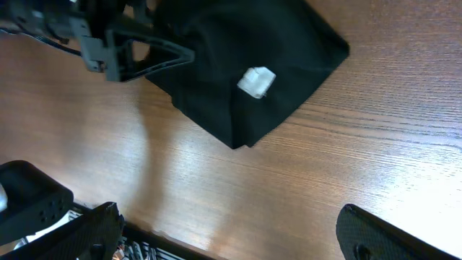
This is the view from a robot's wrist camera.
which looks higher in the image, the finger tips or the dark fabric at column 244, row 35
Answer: The dark fabric at column 244, row 35.
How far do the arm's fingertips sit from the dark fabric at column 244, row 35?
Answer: 223 mm.
